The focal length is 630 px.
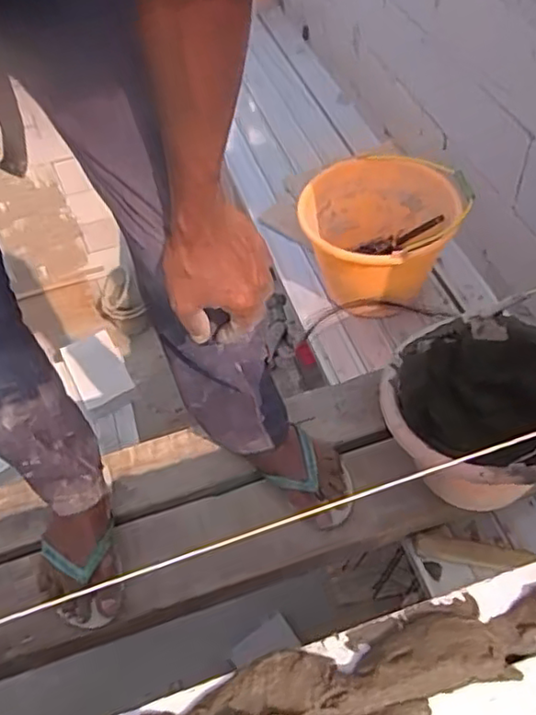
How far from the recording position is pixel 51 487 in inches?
34.67

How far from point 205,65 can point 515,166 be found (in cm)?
112.9

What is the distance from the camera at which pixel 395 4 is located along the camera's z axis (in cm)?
167.7

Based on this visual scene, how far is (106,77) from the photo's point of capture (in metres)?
0.53

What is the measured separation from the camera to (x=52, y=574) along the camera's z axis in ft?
2.89

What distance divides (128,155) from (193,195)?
0.09 m

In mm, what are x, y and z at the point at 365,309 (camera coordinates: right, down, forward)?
(193, -93, 1232)

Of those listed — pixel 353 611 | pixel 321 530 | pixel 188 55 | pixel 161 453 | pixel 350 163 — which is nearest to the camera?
pixel 188 55

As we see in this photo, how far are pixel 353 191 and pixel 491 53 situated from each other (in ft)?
1.46

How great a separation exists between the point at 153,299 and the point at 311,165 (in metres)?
1.01

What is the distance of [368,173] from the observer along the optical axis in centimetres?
128.2

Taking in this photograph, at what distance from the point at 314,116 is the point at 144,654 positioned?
1868 mm

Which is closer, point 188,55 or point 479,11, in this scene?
point 188,55

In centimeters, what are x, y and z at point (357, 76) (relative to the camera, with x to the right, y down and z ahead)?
(29.1, -90.9, 204.0)

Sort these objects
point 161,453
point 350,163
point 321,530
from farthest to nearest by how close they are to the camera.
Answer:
point 350,163, point 161,453, point 321,530

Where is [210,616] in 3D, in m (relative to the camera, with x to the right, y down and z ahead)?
(-0.217, 0.993, 2.413)

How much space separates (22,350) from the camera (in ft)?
2.34

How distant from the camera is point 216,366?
769mm

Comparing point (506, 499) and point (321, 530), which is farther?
point (321, 530)

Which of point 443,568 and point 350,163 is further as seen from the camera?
point 350,163

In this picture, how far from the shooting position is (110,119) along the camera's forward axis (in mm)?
547

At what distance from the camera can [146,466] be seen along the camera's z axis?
1032 millimetres

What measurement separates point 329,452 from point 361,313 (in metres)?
0.37
